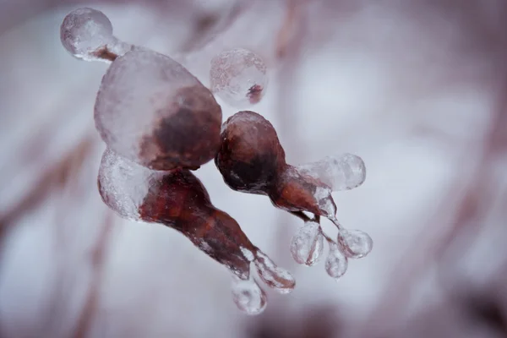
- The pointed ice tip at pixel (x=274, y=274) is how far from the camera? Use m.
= 0.082
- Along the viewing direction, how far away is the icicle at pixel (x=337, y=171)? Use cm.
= 8.4
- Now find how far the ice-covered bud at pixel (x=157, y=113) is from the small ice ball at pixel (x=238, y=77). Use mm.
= 20
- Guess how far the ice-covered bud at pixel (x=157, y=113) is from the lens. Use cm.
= 7.1
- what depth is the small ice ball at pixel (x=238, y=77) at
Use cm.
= 8.9
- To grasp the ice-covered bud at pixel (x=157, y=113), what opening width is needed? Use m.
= 0.013
